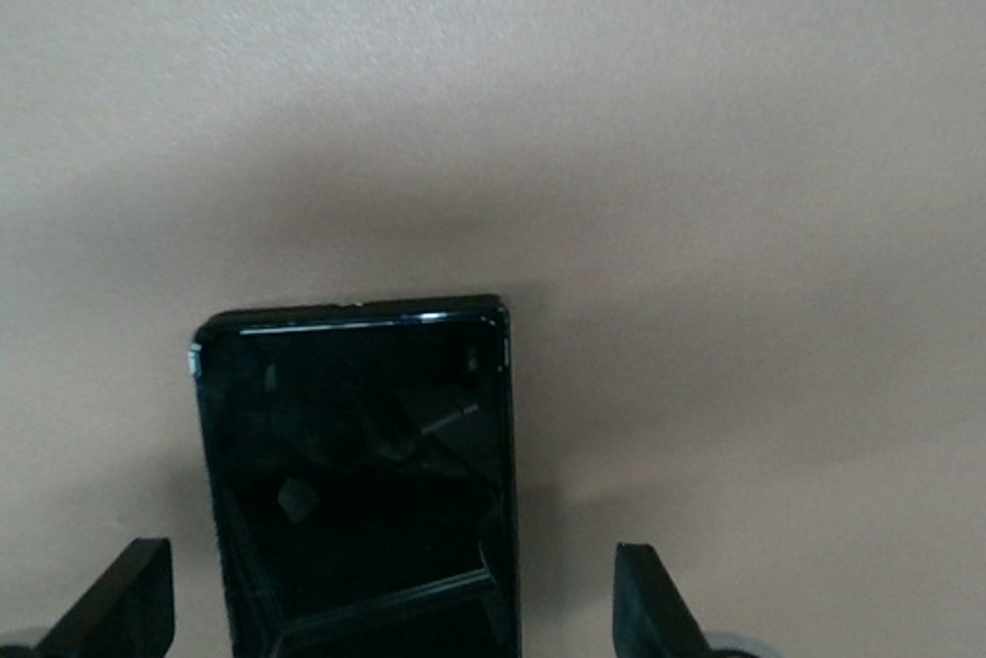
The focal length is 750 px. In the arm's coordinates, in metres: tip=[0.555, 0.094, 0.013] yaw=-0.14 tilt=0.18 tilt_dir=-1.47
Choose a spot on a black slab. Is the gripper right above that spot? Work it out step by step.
Black slab: at (362, 508)
Where the gripper would land: (396, 549)
Error right in the picture: about -0.006 m
Error up in the picture: about 0.010 m
Picture right, in the arm's axes = (cos(yaw), sin(yaw)) = (cos(-0.14), sin(-0.14)) = (0.990, -0.140)
Picture up, in the arm's axes = (-sin(yaw), cos(yaw)) = (0.140, 0.990)
Move = error right * picture right + error up * picture up = -0.006 * (0.990, -0.140) + 0.010 * (0.140, 0.990) = (-0.005, 0.011) m
New position = tip + move = (0.555, 0.094) + (-0.005, 0.011) = (0.550, 0.105) m
Distance to move = sqrt((-0.005)^2 + 0.011^2) = 0.012 m
Lined up (within 0.02 m)? 0.012 < 0.02, so yes
